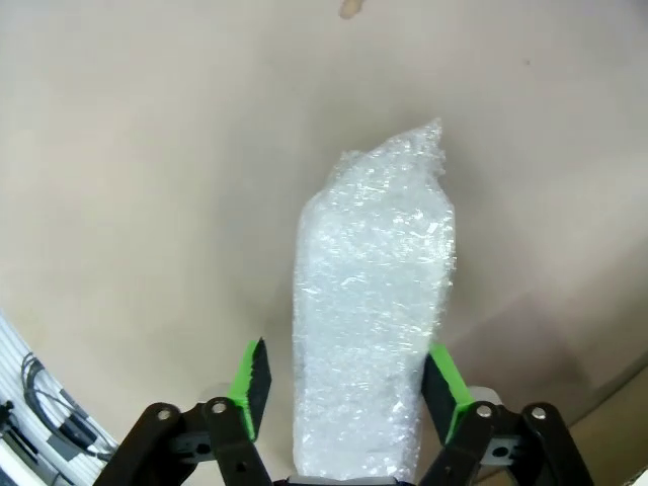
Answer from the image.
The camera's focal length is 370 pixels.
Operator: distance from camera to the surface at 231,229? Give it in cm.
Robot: It's about 19.6 cm away.
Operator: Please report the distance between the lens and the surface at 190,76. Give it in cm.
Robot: About 17.1 cm.
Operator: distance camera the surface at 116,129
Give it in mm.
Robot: It's 182 mm away.
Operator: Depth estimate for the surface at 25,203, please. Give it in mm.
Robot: Its depth is about 200 mm.
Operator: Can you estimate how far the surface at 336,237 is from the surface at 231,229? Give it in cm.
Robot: Approximately 10.3 cm.
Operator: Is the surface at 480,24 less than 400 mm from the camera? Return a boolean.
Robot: True
